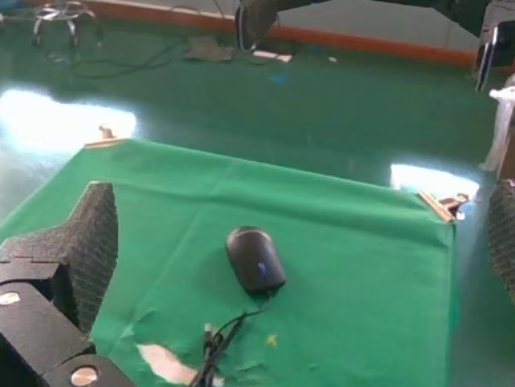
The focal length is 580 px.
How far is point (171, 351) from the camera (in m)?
0.627
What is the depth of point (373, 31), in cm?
279.5
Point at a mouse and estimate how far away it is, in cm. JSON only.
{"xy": [252, 253], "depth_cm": 70.9}
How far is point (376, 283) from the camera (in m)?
0.723
